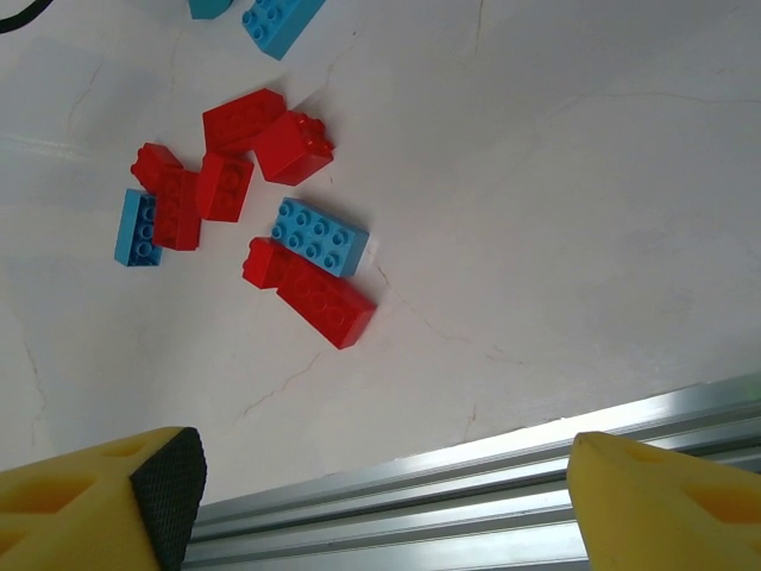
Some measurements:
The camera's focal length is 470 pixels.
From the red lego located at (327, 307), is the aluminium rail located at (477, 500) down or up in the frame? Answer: down
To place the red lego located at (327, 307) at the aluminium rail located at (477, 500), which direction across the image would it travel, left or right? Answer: right
